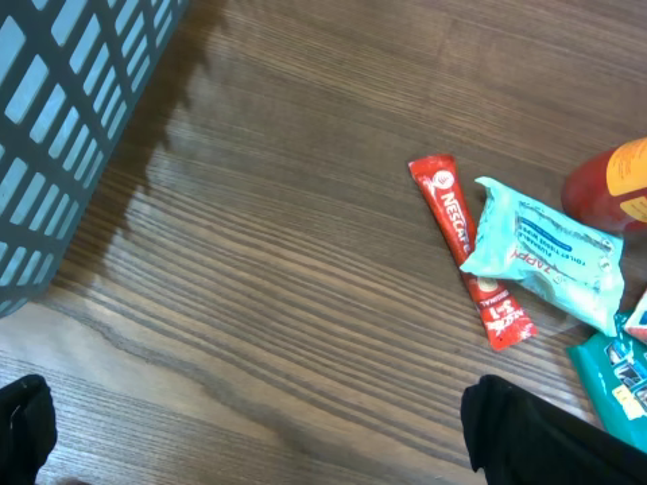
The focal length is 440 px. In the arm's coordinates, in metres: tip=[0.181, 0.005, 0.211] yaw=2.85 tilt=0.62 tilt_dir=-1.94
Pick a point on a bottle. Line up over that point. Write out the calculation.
Bottle: at (631, 187)
Where the gripper would land: (248, 339)
Gap right in the picture ≈ 0.247 m
Gap up in the picture ≈ 0.101 m
Picture right, in the arm's axes = (cos(yaw), sin(yaw)) = (cos(2.85), sin(2.85)) = (-0.958, 0.287)
Picture up, in the arm's axes = (-sin(yaw), cos(yaw)) = (-0.287, -0.958)
Move = gap right × picture right + gap up × picture up = 0.247 × (-0.958, 0.287) + 0.101 × (-0.287, -0.958) = (-0.266, -0.026) m
Target = tip + move = (0.181, 0.005) + (-0.266, -0.026) = (-0.085, -0.021) m
Length of the move = √((-0.266)² + (-0.026)²) = 0.267 m
Lined up before the move (within 0.02 m)? 0.267 ≥ 0.02, so no
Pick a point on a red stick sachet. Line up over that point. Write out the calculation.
Red stick sachet: at (508, 324)
Where the gripper would land: (248, 339)
Gap right in the picture ≈ 0.189 m
Gap up in the picture ≈ 0.013 m
Picture right, in the arm's axes = (cos(yaw), sin(yaw)) = (cos(2.85), sin(2.85)) = (-0.958, 0.287)
Picture up, in the arm's axes = (-sin(yaw), cos(yaw)) = (-0.287, -0.958)
Move = gap right × picture right + gap up × picture up = 0.189 × (-0.958, 0.287) + 0.013 × (-0.287, -0.958) = (-0.185, 0.042) m
Target = tip + move = (0.181, 0.005) + (-0.185, 0.042) = (-0.004, 0.047) m
Length of the move = √((-0.185)² + 0.042²) = 0.190 m
Lined up before the move (within 0.02 m)? 0.190 ≥ 0.02, so no
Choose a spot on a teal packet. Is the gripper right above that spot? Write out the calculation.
Teal packet: at (541, 249)
Where the gripper would land: (248, 339)
Gap right in the picture ≈ 0.202 m
Gap up in the picture ≈ 0.064 m
Picture right, in the arm's axes = (cos(yaw), sin(yaw)) = (cos(2.85), sin(2.85)) = (-0.958, 0.287)
Picture up, in the arm's axes = (-sin(yaw), cos(yaw)) = (-0.287, -0.958)
Move = gap right × picture right + gap up × picture up = 0.202 × (-0.958, 0.287) + 0.064 × (-0.287, -0.958) = (-0.212, -0.003) m
Target = tip + move = (0.181, 0.005) + (-0.212, -0.003) = (-0.031, 0.002) m
Length of the move = √((-0.212)² + (-0.003)²) = 0.212 m
Lined up (within 0.02 m)? 0.212 ≥ 0.02, so no
